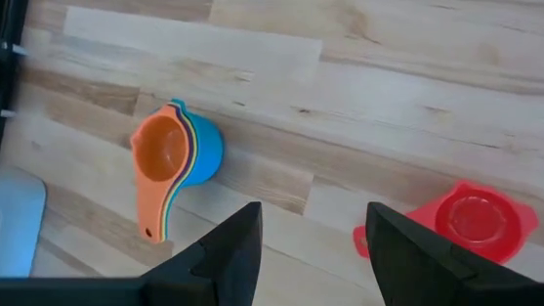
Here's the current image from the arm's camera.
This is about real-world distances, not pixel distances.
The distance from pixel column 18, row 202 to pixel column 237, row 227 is 20.4 in.
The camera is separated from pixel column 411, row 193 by 10.9 in.
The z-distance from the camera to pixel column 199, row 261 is 2.6 in.
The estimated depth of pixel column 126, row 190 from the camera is 16.8 in.
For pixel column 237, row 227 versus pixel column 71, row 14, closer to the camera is pixel column 237, row 227.
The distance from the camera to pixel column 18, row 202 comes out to 18.1 in.
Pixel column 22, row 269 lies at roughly 19.4 in from the camera.
